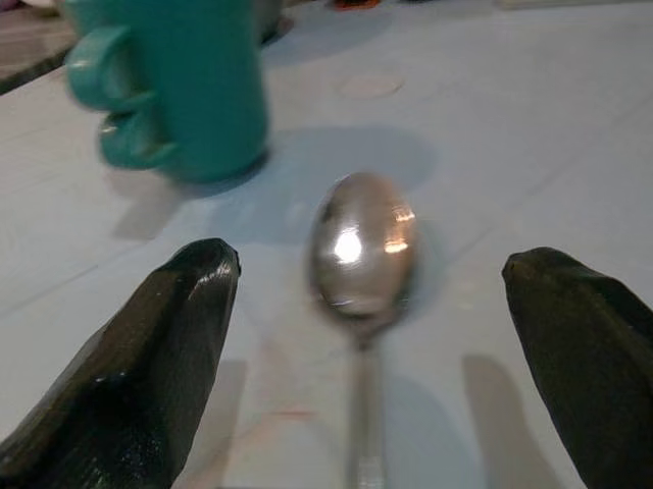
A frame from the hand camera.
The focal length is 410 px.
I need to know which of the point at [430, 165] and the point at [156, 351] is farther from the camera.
point at [430, 165]
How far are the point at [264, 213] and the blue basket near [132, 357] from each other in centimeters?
not visible
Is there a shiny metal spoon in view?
yep
